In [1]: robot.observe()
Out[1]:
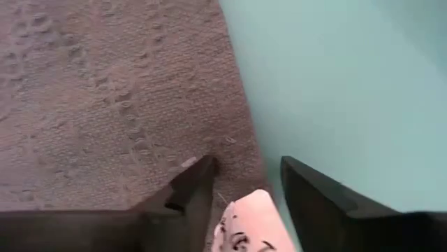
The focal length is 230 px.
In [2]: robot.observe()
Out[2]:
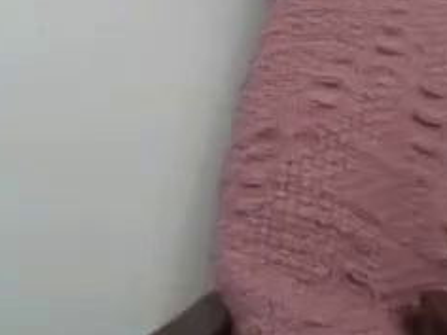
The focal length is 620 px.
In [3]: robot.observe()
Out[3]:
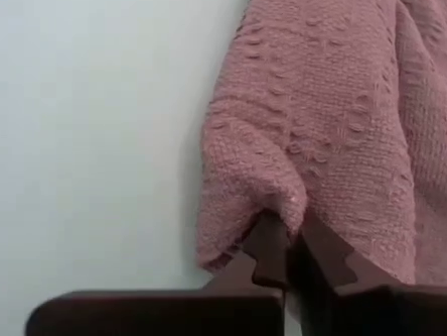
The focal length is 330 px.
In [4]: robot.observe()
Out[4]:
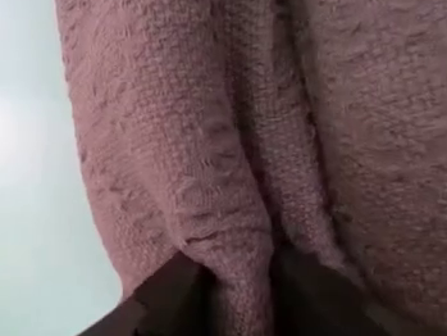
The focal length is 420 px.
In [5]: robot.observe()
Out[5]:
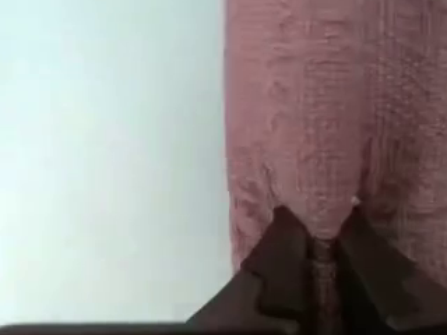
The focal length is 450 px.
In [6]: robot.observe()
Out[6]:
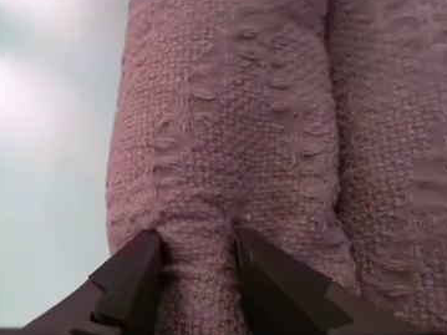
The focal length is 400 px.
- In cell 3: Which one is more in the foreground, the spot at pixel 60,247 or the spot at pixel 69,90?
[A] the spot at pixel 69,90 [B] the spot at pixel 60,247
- B
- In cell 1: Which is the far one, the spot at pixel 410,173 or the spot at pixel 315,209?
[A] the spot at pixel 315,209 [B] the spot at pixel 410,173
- B
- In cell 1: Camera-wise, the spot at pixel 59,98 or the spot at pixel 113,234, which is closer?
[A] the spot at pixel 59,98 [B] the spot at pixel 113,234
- B
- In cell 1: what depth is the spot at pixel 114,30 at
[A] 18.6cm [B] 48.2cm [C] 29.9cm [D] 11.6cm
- D
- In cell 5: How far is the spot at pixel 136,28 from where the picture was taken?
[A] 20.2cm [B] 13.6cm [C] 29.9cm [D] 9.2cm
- B
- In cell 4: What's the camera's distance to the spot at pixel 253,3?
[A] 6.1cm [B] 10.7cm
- B
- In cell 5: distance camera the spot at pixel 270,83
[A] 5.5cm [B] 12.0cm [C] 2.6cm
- B
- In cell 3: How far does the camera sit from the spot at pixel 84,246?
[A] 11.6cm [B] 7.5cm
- A
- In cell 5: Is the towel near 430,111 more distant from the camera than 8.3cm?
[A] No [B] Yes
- B
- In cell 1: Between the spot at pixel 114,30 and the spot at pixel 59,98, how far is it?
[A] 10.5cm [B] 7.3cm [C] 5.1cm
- C
